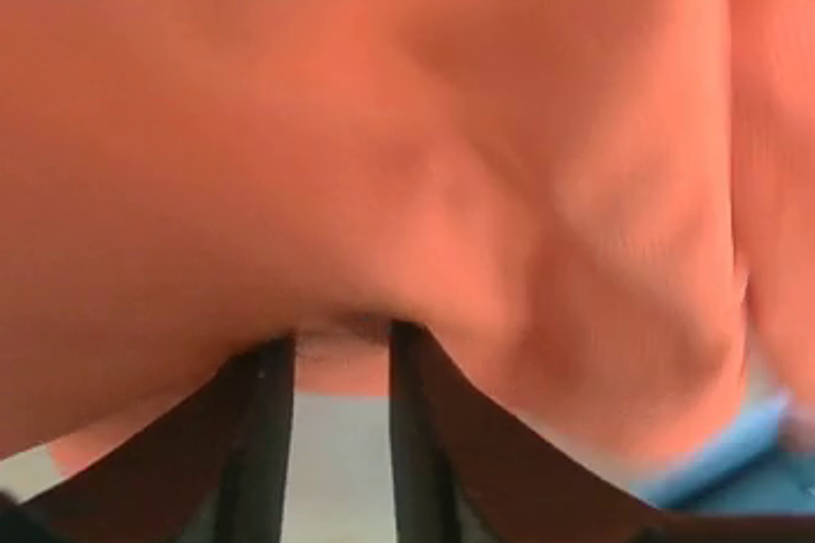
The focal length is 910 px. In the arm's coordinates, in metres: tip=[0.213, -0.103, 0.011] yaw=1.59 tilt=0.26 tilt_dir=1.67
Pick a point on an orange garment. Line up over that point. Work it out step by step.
Orange garment: at (84, 22)
Spot straight below the gripper: (339, 341)
Offset right in the image ~ -0.028 m
Offset up in the image ~ 0.066 m
Image right, in the arm's axes = (cos(yaw), sin(yaw)) = (cos(1.59), sin(1.59)) = (-0.019, 1.000)
Image up, in the arm's axes = (-sin(yaw), cos(yaw)) = (-1.000, -0.019)
Move = offset right * image right + offset up * image up = -0.028 * (-0.019, 1.000) + 0.066 * (-1.000, -0.019) = (-0.065, -0.029) m
New position = tip + move = (0.213, -0.103) + (-0.065, -0.029) = (0.148, -0.132) m
Length of the move = sqrt((-0.065)**2 + (-0.029)**2) = 0.071 m
Lined up to begin with (within 0.02 m)? 0.071 >= 0.02, so no
